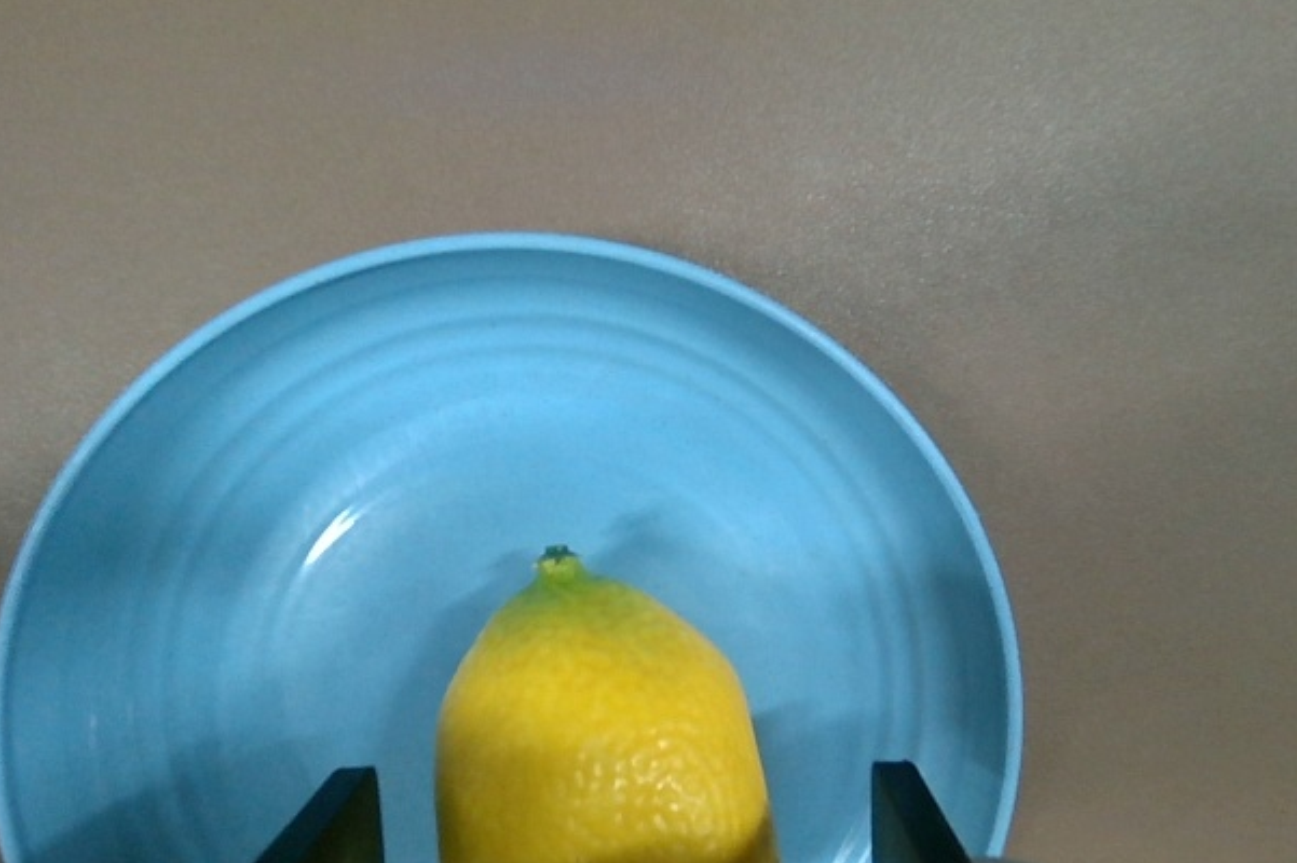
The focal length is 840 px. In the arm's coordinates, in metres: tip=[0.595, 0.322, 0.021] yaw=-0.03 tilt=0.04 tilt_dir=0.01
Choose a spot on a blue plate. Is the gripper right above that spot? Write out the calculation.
Blue plate: at (419, 469)
Spot straight below the gripper: (627, 775)
Gap right in the picture ≈ -0.040 m
Gap up in the picture ≈ 0.060 m
Picture right, in the arm's axes = (cos(yaw), sin(yaw)) = (cos(-0.03), sin(-0.03)) = (1.000, -0.030)
Picture up, in the arm's axes = (-sin(yaw), cos(yaw)) = (0.030, 1.000)
Move = gap right · picture right + gap up · picture up = -0.040 · (1.000, -0.030) + 0.060 · (0.030, 1.000) = (-0.038, 0.061) m
New position = tip + move = (0.595, 0.322) + (-0.038, 0.061) = (0.557, 0.383) m
Length of the move = √((-0.038)² + 0.061²) = 0.072 m
Lined up (within 0.02 m)? 0.072 ≥ 0.02, so no
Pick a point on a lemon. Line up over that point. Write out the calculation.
Lemon: at (603, 792)
Spot straight below the gripper: (627, 775)
Gap right in the picture ≈ -0.002 m
Gap up in the picture ≈ 0.016 m, ignoring height (the point only appears below the landing spot because of the viewpoint)
Picture right, in the arm's axes = (cos(yaw), sin(yaw)) = (cos(-0.03), sin(-0.03)) = (1.000, -0.030)
Picture up, in the arm's axes = (-sin(yaw), cos(yaw)) = (0.030, 1.000)
Move = gap right · picture right + gap up · picture up = -0.002 · (1.000, -0.030) + 0.016 · (0.030, 1.000) = (-0.002, 0.016) m
New position = tip + move = (0.595, 0.322) + (-0.002, 0.016) = (0.593, 0.338) m
Length of the move = √((-0.002)² + 0.016²) = 0.016 m
Lined up to begin with (within 0.02 m)? 0.016 < 0.02, so yes
